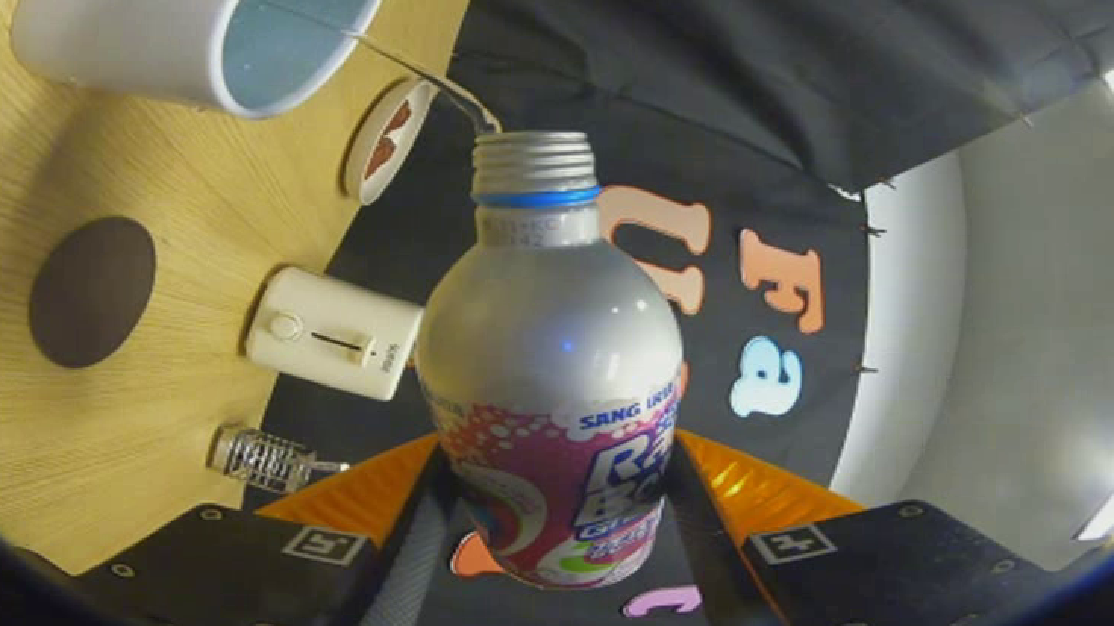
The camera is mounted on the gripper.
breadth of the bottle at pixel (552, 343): 6 centimeters.
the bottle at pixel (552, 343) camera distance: 10 centimeters.
